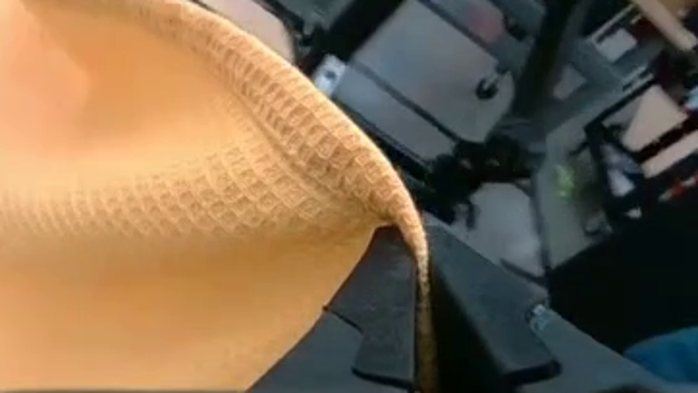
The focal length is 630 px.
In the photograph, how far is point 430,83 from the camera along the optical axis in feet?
10.123

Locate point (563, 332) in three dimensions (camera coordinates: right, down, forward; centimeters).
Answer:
(2.3, 1.5, 6.9)

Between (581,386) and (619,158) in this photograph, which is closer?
(581,386)

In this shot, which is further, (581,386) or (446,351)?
(446,351)

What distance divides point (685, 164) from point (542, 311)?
3.664m

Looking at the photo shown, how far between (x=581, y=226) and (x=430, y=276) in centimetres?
365.7

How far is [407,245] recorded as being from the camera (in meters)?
0.097

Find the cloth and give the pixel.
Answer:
(18,189)

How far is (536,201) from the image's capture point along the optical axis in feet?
11.037

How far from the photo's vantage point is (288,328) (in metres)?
0.141

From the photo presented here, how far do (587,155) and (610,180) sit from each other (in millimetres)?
285

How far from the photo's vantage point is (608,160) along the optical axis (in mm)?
3464

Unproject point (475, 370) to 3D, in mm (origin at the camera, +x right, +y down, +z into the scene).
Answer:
(14, 19, 69)

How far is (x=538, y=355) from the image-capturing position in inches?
2.51

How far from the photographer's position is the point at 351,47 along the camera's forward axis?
657 millimetres

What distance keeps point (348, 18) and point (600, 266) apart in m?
2.283

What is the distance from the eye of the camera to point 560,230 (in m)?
3.346
